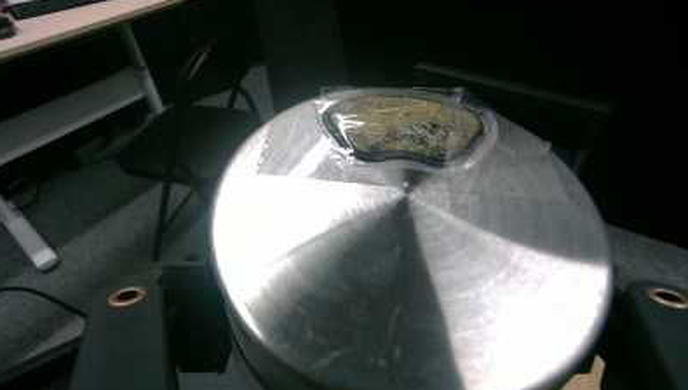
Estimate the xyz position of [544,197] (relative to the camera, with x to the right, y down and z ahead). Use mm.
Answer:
(42, 1, 79)

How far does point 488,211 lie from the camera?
0.246ft

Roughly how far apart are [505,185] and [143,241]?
161.8cm

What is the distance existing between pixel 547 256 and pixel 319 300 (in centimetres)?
4.2

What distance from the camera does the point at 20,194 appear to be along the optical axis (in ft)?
5.49

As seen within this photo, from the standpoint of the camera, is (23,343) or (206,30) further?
(206,30)

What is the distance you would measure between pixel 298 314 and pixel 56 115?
6.336 ft

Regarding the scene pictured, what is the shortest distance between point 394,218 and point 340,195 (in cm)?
1.2

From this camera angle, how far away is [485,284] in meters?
0.07

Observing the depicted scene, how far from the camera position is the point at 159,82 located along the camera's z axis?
2.06 m

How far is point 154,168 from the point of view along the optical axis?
1064 mm

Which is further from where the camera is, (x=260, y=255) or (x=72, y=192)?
(x=72, y=192)

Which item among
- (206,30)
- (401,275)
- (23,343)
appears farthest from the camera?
(206,30)

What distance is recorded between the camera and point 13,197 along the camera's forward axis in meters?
1.65

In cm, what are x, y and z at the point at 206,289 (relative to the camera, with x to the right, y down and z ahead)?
(-2.9, 2.0, 7.9)

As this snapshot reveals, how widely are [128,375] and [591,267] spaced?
7.9 centimetres

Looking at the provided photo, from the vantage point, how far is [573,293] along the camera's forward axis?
65 mm

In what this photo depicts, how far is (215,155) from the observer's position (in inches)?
43.20

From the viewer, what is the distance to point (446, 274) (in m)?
0.07

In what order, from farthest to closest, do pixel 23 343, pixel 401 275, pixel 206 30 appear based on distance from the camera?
1. pixel 206 30
2. pixel 23 343
3. pixel 401 275

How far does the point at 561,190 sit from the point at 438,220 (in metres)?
0.03

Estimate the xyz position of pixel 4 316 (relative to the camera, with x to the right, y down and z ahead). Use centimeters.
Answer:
(-114.2, 40.7, 124.4)

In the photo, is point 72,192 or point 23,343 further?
point 72,192
